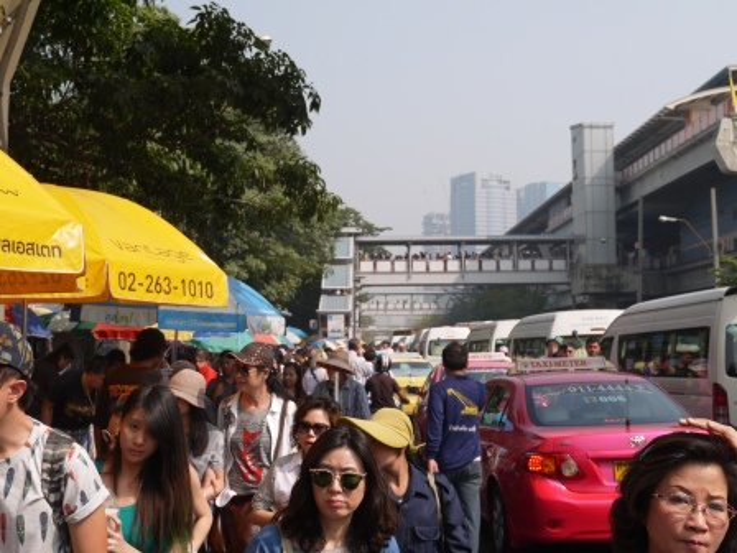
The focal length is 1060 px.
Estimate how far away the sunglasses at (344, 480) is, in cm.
268.7
